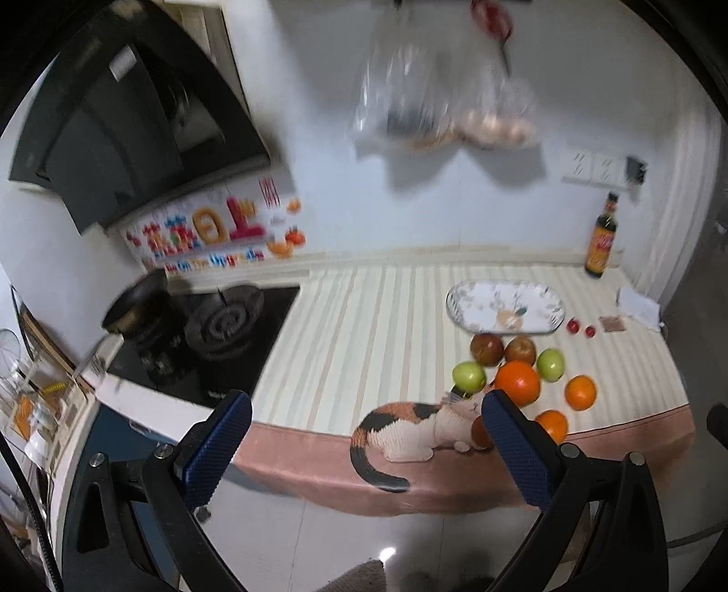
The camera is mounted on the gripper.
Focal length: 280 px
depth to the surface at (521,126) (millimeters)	360
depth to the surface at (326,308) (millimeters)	666
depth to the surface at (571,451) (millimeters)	62
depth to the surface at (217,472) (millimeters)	76
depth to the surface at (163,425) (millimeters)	479
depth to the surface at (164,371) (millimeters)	591
